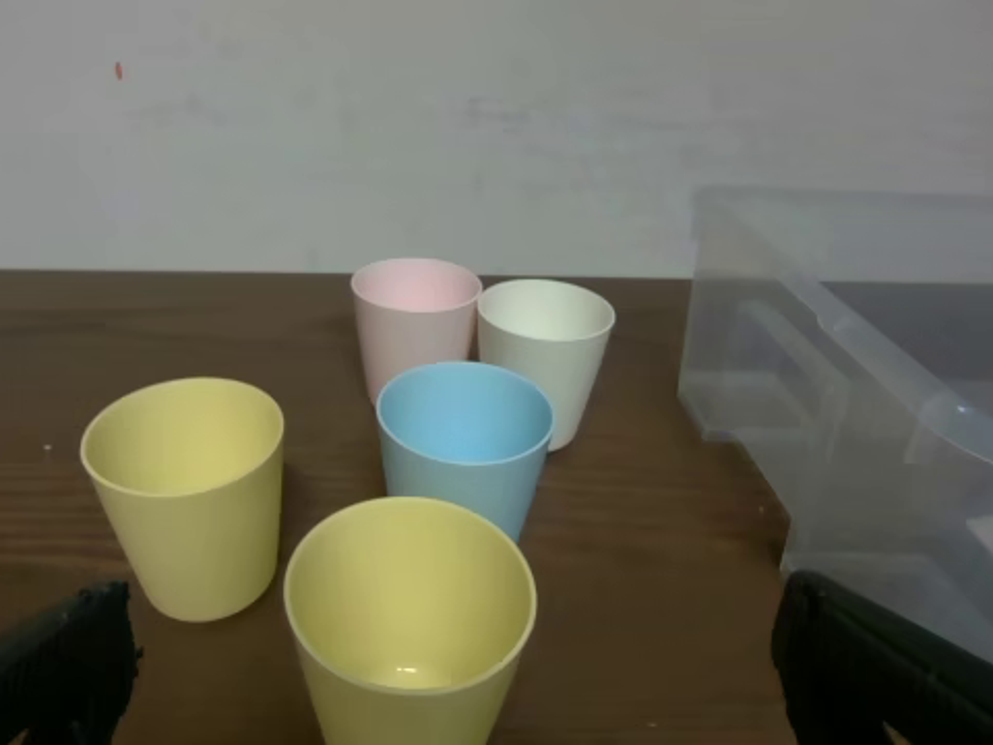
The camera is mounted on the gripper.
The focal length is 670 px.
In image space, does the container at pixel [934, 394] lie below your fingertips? No.
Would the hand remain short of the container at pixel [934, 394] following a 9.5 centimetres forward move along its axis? Yes.
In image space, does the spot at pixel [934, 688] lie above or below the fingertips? Below.
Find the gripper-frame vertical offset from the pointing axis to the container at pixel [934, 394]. 3.1 centimetres down.
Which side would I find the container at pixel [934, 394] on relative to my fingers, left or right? Right.
